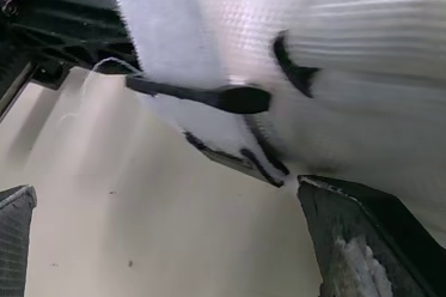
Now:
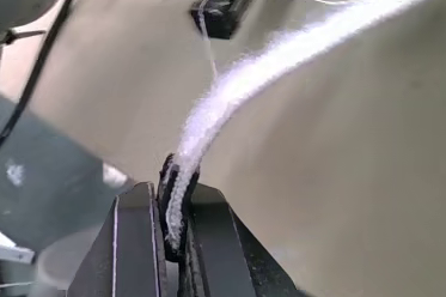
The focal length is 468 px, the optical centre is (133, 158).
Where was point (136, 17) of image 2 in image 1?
out of view
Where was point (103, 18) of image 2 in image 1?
out of view
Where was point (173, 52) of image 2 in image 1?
out of view
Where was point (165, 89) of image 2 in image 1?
out of view
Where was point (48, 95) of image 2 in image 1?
out of view
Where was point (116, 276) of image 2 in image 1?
on the gripper
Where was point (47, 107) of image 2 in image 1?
out of view
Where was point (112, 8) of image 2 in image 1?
out of view
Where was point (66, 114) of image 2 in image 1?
out of view
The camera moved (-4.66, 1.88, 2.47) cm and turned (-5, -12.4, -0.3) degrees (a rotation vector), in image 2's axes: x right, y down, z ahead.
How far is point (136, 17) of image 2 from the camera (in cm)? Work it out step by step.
Match in image 1: out of view, so can't triangulate
Depth ≈ 22.7 cm
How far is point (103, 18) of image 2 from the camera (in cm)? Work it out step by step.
Match in image 1: out of view, so can't triangulate
Depth ≈ 24.8 cm
